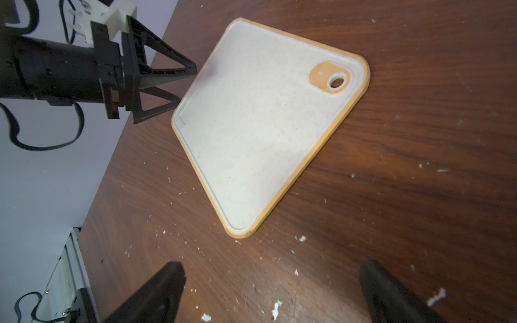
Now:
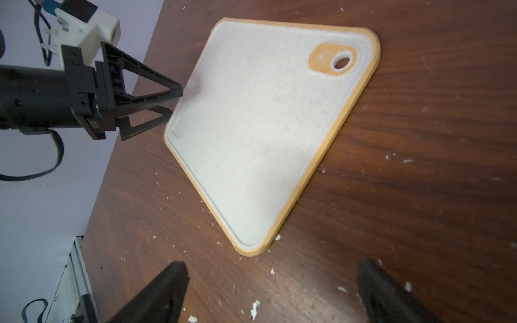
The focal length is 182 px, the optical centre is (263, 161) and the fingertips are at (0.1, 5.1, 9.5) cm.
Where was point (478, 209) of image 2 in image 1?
[515, 221]
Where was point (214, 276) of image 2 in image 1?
[231, 275]
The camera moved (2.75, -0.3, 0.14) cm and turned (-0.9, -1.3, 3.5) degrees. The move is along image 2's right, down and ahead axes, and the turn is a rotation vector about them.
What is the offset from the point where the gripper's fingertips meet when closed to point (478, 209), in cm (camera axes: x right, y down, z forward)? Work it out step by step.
In image 1: (515, 221)
Lens distortion: small
Corrected for the turn = (515, 221) rotated by (0.9, 1.3, -3.5) degrees = (530, 204)
Shift in x = 530 - 478 = 52 px
Pixels from centre = 530 - 263 = 267 px
Depth = (focal length * move right - pixels from centre * move ahead) / shift = (182 * 2.75 - 267 * 0.14) / 52 = (500.5 - 37.38) / 52 = 463.12 / 52 = 8.9 cm
Right of the camera: about 10.6 cm
Down from the camera: about 2.2 cm
Offset = (right, down, depth) - fingertips = (10.6, 2.2, 8.9) - (0.1, 5.1, 9.5) = (10.5, -2.9, -0.6) cm
Would the fingertips close on that exact spot? no
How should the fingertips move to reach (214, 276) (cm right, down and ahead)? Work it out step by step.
In image 1: (231, 275)
Lens distortion: small
Corrected for the turn = (231, 275) rotated by (0.9, 1.3, -3.5) degrees = (242, 272)
Shift in x = 242 - 214 = 28 px
Pixels from centre = 242 - 263 = -21 px
Depth = (focal length * move right - pixels from centre * move ahead) / shift = (182 * 2.75 - (-21) * 0.14) / 28 = (500.5 - (-2.94)) / 28 = 503.44 / 28 = 18.0 cm
Right of the camera: about -4.9 cm
Down from the camera: about 10.7 cm
Offset = (right, down, depth) - fingertips = (-4.9, 10.7, 18.0) - (0.1, 5.1, 9.5) = (-5.0, 5.6, 8.5) cm
Would the fingertips close on that exact spot? no
